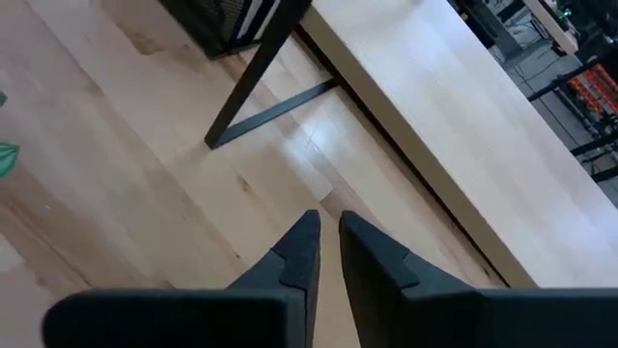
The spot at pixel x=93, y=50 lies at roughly 0.240 metres from the camera.
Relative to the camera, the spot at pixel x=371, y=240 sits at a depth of 0.081 metres.
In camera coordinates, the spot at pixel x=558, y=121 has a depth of 3.195 metres.
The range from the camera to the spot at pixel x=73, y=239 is 0.182 metres.
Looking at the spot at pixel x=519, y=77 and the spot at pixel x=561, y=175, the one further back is the spot at pixel x=519, y=77.
